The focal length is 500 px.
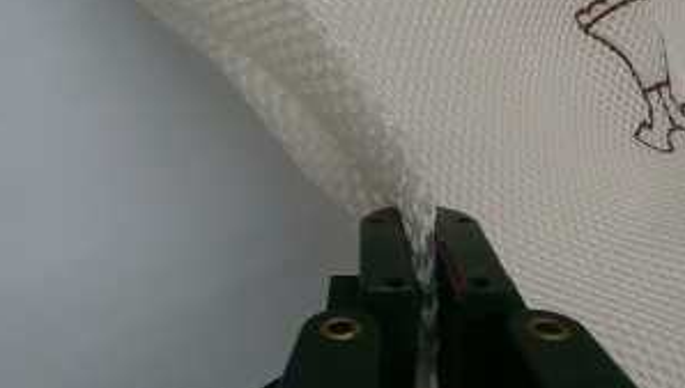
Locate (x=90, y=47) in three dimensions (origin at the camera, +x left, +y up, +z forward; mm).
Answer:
(93, 54, 191)

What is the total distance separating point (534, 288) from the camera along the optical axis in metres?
0.17

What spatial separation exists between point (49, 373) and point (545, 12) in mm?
226

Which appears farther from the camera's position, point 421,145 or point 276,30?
point 421,145

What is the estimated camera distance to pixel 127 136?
17.5cm

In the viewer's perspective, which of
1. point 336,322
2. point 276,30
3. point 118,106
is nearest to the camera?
point 336,322

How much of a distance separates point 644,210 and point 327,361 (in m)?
0.18

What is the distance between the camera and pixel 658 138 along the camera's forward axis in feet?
0.70

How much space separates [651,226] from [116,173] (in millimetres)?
201

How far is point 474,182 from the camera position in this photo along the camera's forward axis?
0.598 feet

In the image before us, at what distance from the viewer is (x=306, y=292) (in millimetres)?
158

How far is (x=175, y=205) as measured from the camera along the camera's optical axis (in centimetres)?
16.5

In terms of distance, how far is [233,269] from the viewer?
15.8cm

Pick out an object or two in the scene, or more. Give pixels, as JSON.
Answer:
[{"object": "mesh", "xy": [520, 120]}]

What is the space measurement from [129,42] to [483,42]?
0.14 m

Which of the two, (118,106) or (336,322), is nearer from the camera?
(336,322)

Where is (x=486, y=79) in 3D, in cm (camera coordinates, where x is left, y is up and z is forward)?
(-5.8, 4.6, 20.0)

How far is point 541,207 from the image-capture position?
0.608ft
